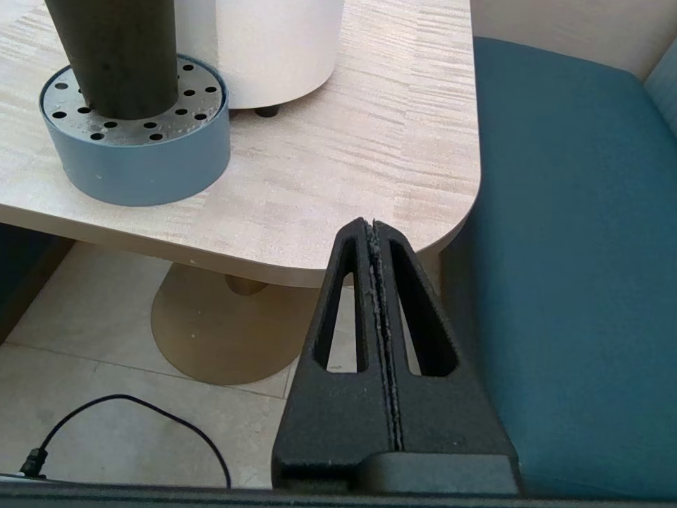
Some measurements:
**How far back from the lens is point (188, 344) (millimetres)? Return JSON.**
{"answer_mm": 982}

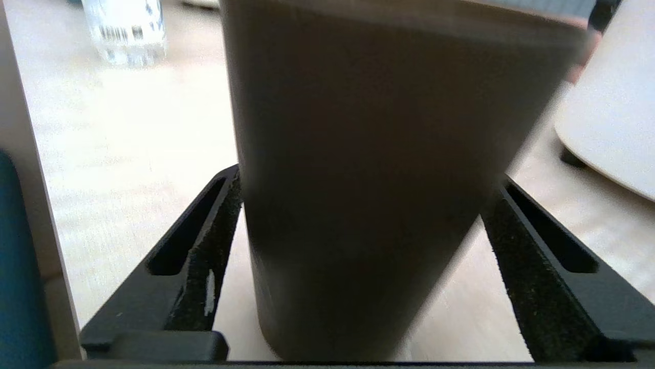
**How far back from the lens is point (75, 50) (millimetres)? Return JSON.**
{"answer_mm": 391}

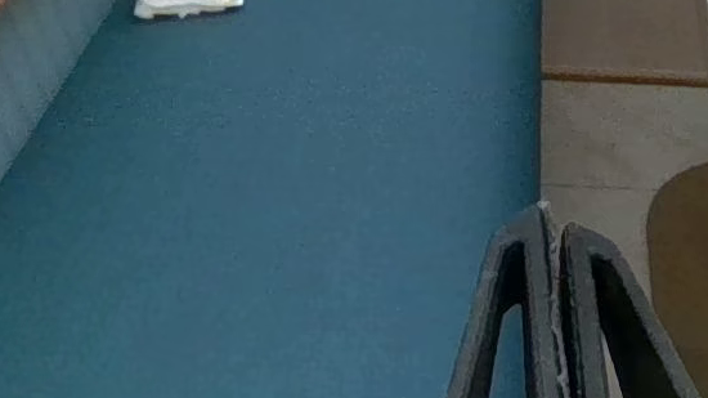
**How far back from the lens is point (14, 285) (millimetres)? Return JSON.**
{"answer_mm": 756}

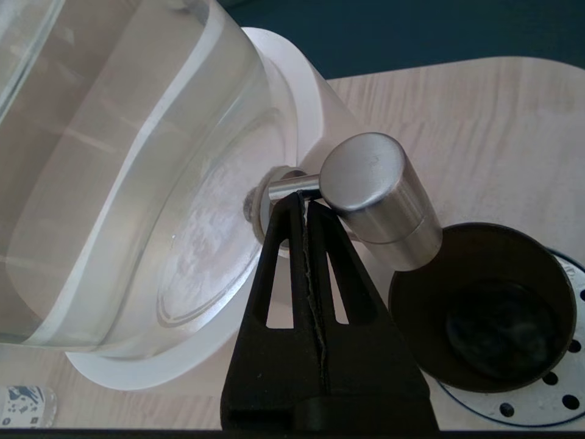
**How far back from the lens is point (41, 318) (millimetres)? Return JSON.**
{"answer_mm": 137}

